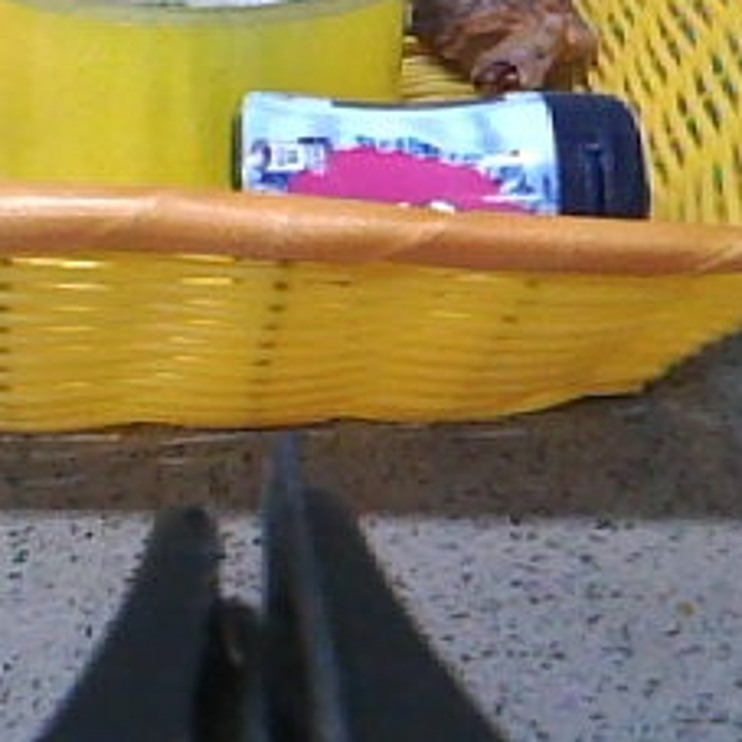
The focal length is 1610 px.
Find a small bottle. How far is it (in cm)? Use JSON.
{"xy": [449, 155], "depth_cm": 30.5}
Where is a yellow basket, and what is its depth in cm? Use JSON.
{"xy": [106, 302], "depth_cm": 26.5}
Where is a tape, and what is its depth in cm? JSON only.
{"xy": [187, 47], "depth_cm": 35.6}
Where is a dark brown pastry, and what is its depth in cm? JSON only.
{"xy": [498, 14], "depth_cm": 44.2}
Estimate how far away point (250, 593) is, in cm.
9.8
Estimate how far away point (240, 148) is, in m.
0.306
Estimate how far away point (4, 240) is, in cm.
25.2
